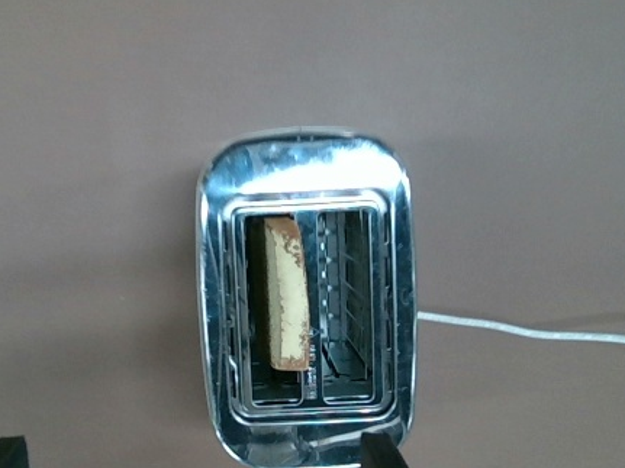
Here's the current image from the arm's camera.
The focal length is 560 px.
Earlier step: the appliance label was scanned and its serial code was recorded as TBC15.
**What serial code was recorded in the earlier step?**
TBC15

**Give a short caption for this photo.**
Bread in a shiny two-slot toaster

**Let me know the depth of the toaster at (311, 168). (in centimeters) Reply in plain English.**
It's roughly 39.0 centimeters from the lens.

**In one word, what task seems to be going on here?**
Toasting

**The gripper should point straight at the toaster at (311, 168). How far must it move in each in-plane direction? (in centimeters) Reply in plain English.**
6.7 centimeters right and 8.2 centimeters up in the tool frame.

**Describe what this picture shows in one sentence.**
A shiny metal two-slot toaster is seen from above on a plain brownish-grey surface, with a slice of bread in its left slot and a pale cord running off to the right.

